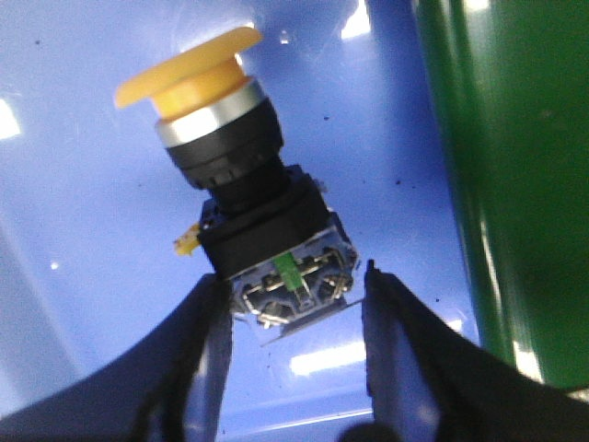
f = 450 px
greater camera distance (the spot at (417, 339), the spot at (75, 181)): The spot at (75, 181).
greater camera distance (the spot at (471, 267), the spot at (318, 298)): The spot at (471, 267).
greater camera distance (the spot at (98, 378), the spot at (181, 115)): The spot at (181, 115).
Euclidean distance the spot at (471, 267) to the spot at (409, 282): 0.060 metres.
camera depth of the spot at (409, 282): 0.205 metres.
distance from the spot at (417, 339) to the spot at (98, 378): 0.052 metres.
